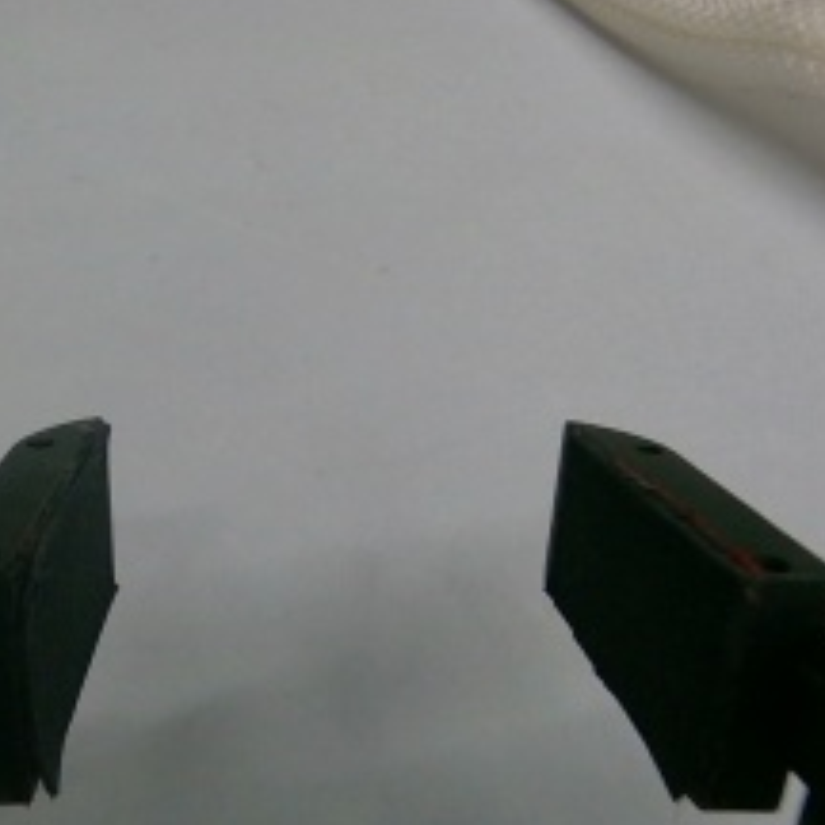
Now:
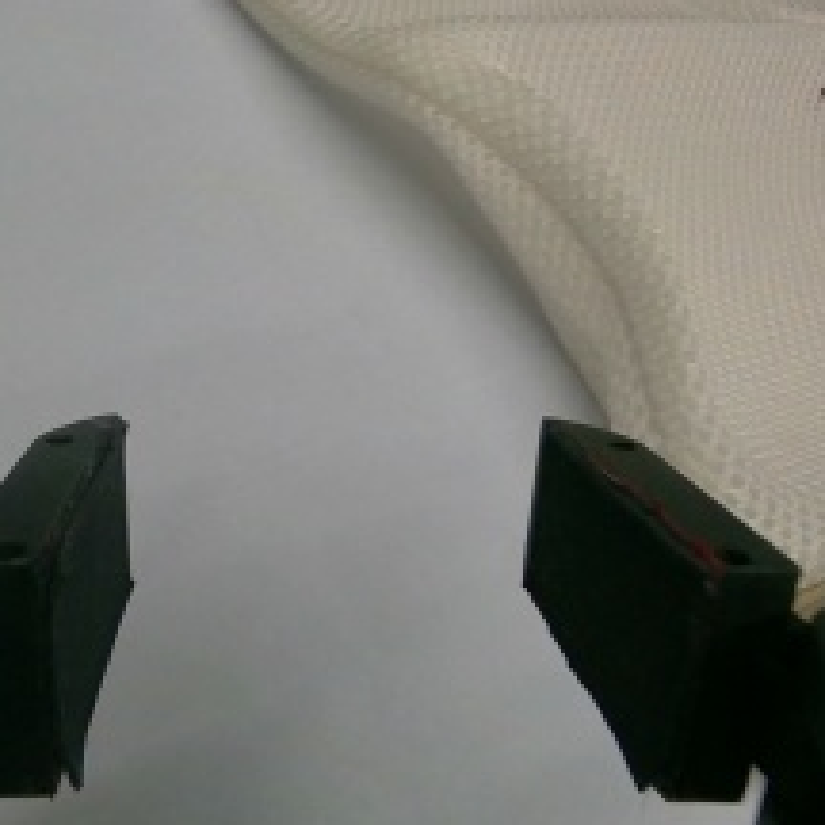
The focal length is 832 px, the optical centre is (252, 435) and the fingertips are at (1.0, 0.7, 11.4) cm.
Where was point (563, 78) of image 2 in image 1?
out of view
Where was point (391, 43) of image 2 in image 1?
[782, 16]
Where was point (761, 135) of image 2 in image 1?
out of view
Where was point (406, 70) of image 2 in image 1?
[805, 37]
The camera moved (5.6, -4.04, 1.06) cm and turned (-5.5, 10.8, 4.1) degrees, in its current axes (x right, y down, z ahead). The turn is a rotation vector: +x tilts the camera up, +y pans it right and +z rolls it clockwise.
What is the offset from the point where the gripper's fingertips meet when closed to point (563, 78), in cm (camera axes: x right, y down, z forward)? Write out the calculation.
Same point in image 1: out of view, so can't triangulate
Depth ~ 23.3 cm
Right of the camera = (x - centre x) * depth / focal length = (563 - 252) * 23.3 / 832 = 8.7 cm
Down from the camera = (y - centre y) * depth / focal length = (78 - 435) * 23.3 / 832 = -10.0 cm
From the fingertips = (right, down, depth) - fingertips = (8.7, -10.0, 23.3) - (1.0, 0.7, 11.4) = (7.7, -10.7, 11.9) cm
If I closed now, would that point be between the fingertips? no
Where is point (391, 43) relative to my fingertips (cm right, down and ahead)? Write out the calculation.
Same point in image 1: (782, 16)
Lens distortion: small
With the camera's turn undone = (782, 16) rotated by (5.5, -10.8, -4.1) degrees = (573, -75)
Shift in x = 573 - 391 = 182 px
Pixels from centre = 573 - 252 = 321 px
Depth = (focal length * move right - pixels from centre * move ahead) / shift = (832 * 5.6 - 321 * 1.06) / 182 = (4659.2 - 340.26) / 182 = 4318.94 / 182 = 23.7 cm
Right of the camera = (x - centre x) * depth / focal length = (391 - 252) * 23.7 / 832 = 4.0 cm
Down from the camera = (y - centre y) * depth / focal length = (43 - 435) * 23.7 / 832 = -11.2 cm
From the fingertips = (right, down, depth) - fingertips = (4.0, -11.2, 23.7) - (1.0, 0.7, 11.4) = (3.0, -11.9, 12.3) cm
If I closed now, would that point be between the fingertips? no
